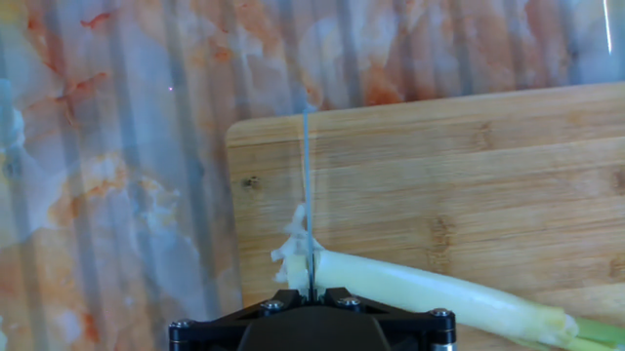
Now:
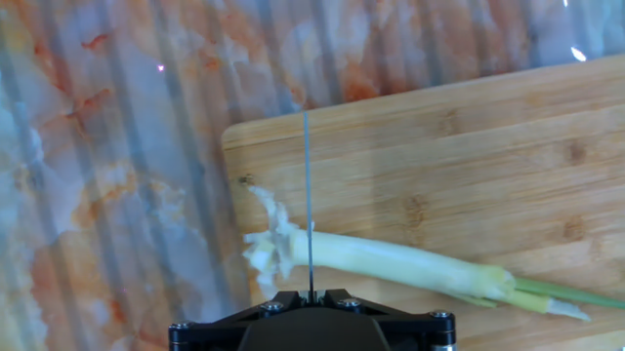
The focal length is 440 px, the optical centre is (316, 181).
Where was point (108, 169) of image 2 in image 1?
[96, 161]
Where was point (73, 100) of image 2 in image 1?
[65, 83]
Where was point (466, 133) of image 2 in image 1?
[500, 149]
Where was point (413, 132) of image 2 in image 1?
[441, 143]
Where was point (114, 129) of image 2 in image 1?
[107, 117]
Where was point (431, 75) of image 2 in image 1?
[462, 84]
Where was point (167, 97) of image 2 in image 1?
[170, 87]
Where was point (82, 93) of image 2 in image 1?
[75, 75]
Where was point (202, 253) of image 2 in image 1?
[192, 266]
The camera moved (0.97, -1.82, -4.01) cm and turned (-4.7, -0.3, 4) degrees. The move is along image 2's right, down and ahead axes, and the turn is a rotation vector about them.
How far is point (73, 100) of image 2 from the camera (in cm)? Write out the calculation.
Same point in image 1: (65, 83)
Lens distortion: small
With the camera's turn undone = (65, 83) rotated by (4.7, 0.3, -4) degrees = (55, 63)
Disparity in y = 63 − 100 = -37 px
Pixels from centre = 63 − 181 = -118 px
Depth = (focal length × move down − pixels from centre × move ahead) ÷ disparity = (440 × (-1.82) − (-118) × (-4.01)) ÷ (-37) = (-800.8 − 473.18) ÷ (-37) = -1273.98 ÷ (-37) = 34.4 cm
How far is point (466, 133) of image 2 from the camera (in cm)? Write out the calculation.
Same point in image 1: (500, 149)
Lens distortion: small
With the camera's turn undone = (500, 149) rotated by (4.7, 0.3, -4) degrees = (501, 99)
Disparity in x = 501 − 466 = 35 px
Pixels from centre = 501 − 316 = 185 px
Depth = (focal length × move right − pixels from centre × move ahead) ÷ disparity = (440 × 0.97 − 185 × (-4.01)) ÷ 35 = (426.8 − (-741.85)) ÷ 35 = 1168.65 ÷ 35 = 33.4 cm
